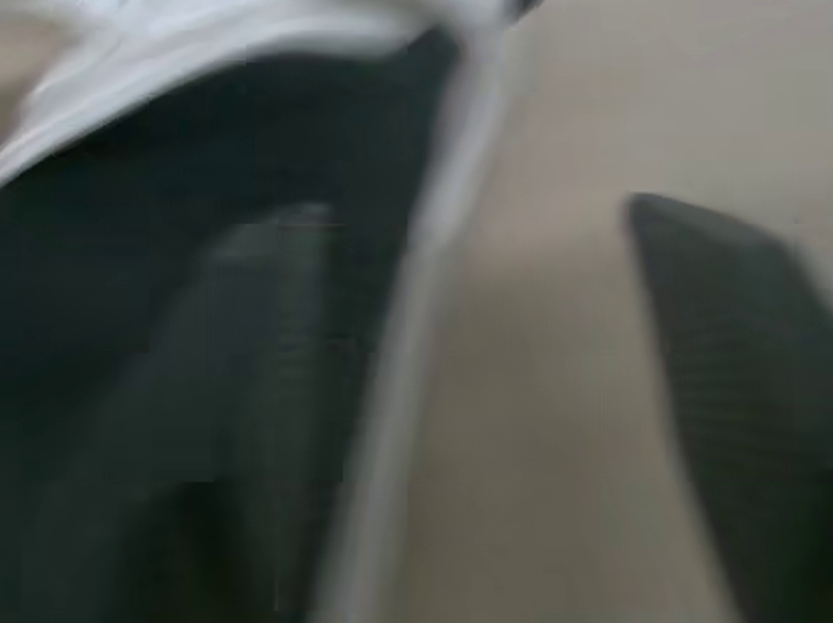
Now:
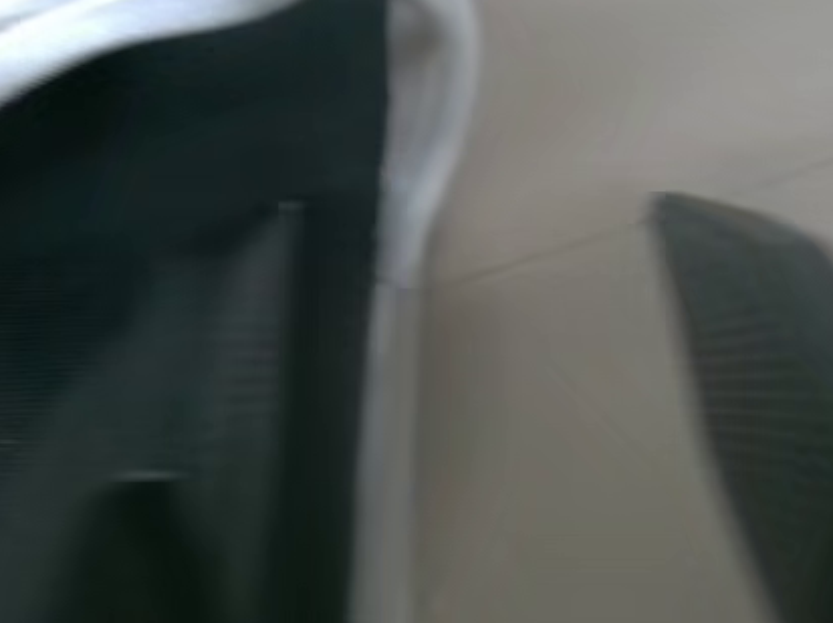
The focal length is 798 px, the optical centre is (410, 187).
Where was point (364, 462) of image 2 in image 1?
[461, 166]
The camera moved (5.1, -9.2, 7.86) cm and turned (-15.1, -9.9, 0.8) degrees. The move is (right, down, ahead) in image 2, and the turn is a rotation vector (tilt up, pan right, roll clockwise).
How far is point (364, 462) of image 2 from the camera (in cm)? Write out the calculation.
Match in image 1: (461, 166)
Lens distortion: small
Corrected for the turn = (461, 166) rotated by (15.1, 9.9, -0.8) degrees = (607, -57)
Shift in y = -57 - 462 = -519 px
Pixels from centre = -57 - 187 = -244 px
Depth = (focal length * move down - pixels from centre * move ahead) / shift = (798 * (-9.2) - (-244) * 7.86) / (-519) = (-7341.6 - (-1917.84)) / (-519) = -5423.76 / (-519) = 10.5 cm
